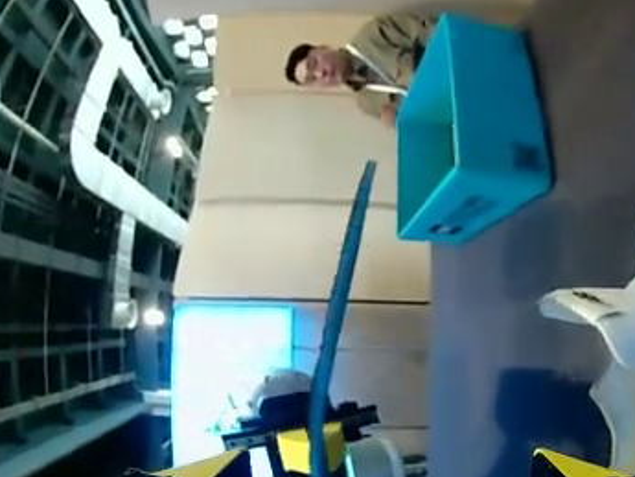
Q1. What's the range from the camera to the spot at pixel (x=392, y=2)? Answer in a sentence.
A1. The spot at pixel (x=392, y=2) is at a depth of 1.378 m.

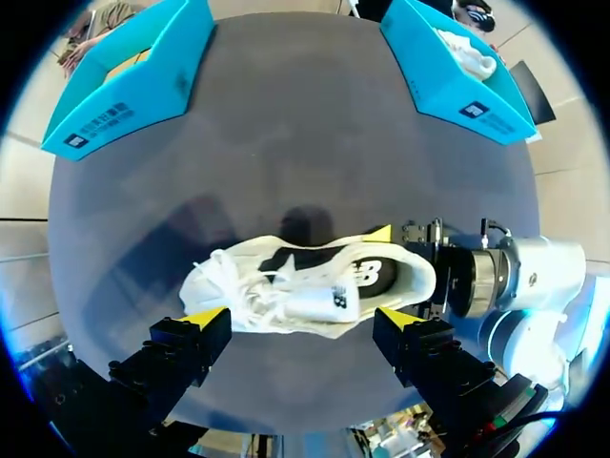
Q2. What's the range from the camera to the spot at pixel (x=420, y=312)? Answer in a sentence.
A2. The spot at pixel (x=420, y=312) is at a depth of 0.207 m.

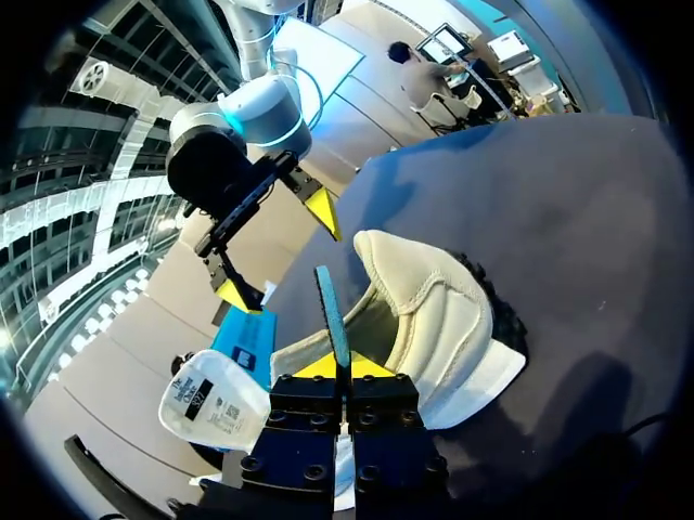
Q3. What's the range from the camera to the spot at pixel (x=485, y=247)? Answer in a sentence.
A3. The spot at pixel (x=485, y=247) is at a depth of 0.187 m.

